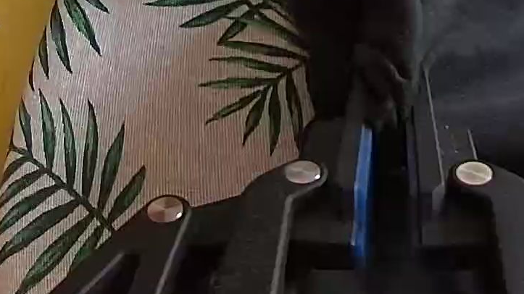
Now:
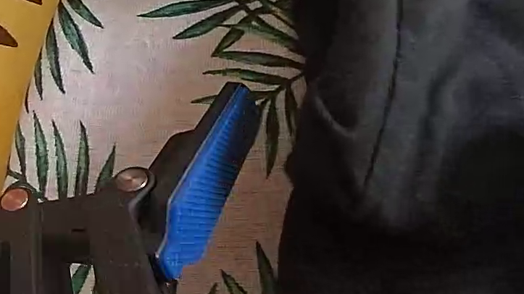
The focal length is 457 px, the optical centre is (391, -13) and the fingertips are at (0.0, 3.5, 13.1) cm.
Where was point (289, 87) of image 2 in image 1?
[289, 76]
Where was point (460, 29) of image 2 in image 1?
[443, 33]
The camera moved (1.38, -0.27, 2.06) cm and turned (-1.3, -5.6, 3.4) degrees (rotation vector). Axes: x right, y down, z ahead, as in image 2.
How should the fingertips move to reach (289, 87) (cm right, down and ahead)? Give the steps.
In image 1: (289, 76)
Lens distortion: small
With the camera's turn undone = (289, 76) rotated by (1.3, 5.6, -3.4) degrees = (340, 68)
Shift in x = 340 - 289 = 51 px
Pixels from centre = 340 - 391 = -51 px
Depth = (focal length × move right - pixels from centre × move ahead) / shift = (457 × 1.38 - (-51) × 2.06) / 51 = (630.66 - (-105.06)) / 51 = 735.72 / 51 = 14.4 cm
Right of the camera ≈ -3.3 cm
Down from the camera ≈ 3.3 cm
From the fingertips = (right, down, depth) - fingertips = (-3.3, 3.3, 14.4) - (0.0, 3.5, 13.1) = (-3.3, -0.2, 1.3) cm
Is that point where the fingertips would close? maybe
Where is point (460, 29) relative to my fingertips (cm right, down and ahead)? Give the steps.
In image 1: (443, 33)
Lens distortion: small
With the camera's turn undone = (443, 33) rotated by (1.3, 5.6, -3.4) degrees = (491, 19)
Shift in x = 491 - 460 = 31 px
Pixels from centre = 491 - 391 = 100 px
Depth = (focal length × move right - pixels from centre × move ahead) / shift = (457 × 1.38 - 100 × 2.06) / 31 = (630.66 - 206) / 31 = 424.66 / 31 = 13.7 cm
Right of the camera = (x - centre x) × depth / focal length = (460 - 391) × 13.7 / 457 = 2.1 cm
Down from the camera = (y - centre y) × depth / focal length = (29 - (-13)) × 13.7 / 457 = 1.3 cm
From the fingertips = (right, down, depth) - fingertips = (2.1, 1.3, 13.7) - (0.0, 3.5, 13.1) = (2.1, -2.2, 0.6) cm
Is that point where the fingertips would close? no
